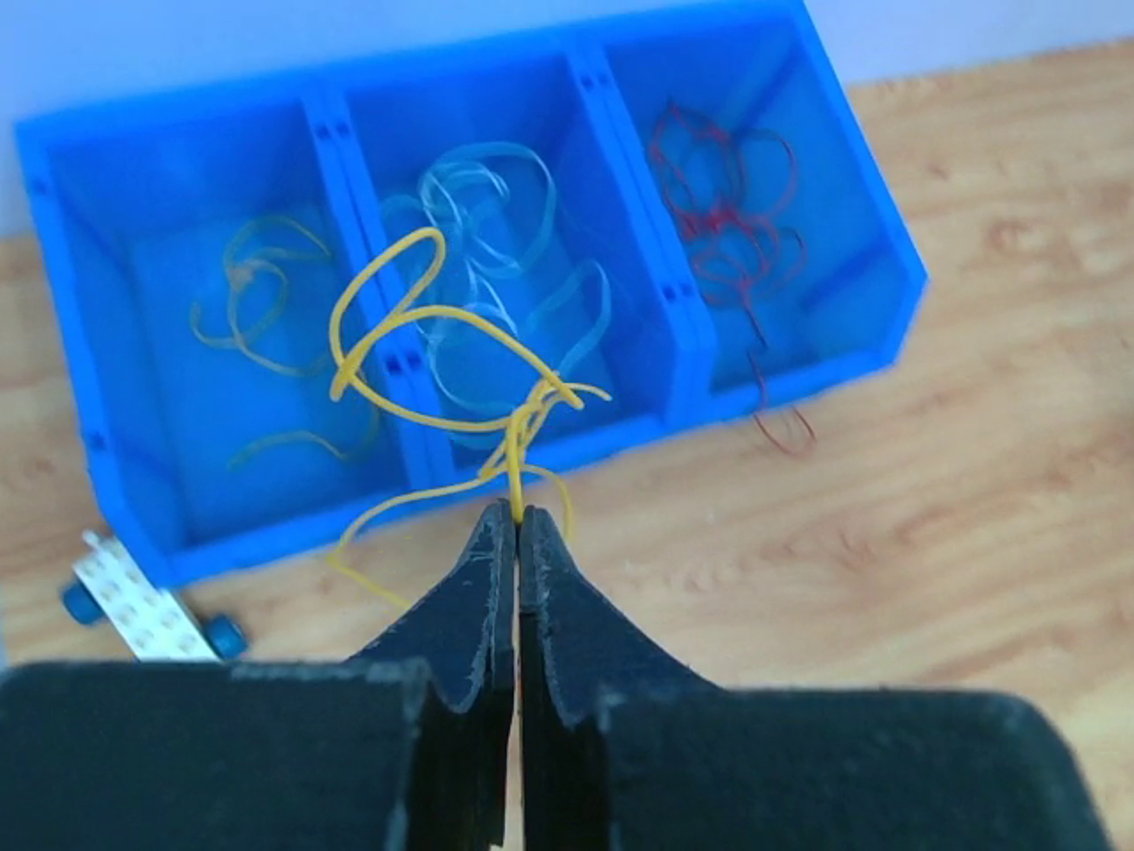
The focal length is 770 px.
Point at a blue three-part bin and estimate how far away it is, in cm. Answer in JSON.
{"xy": [821, 213], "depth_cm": 49.8}
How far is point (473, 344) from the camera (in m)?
0.504
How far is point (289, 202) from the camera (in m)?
0.495
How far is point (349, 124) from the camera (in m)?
0.411
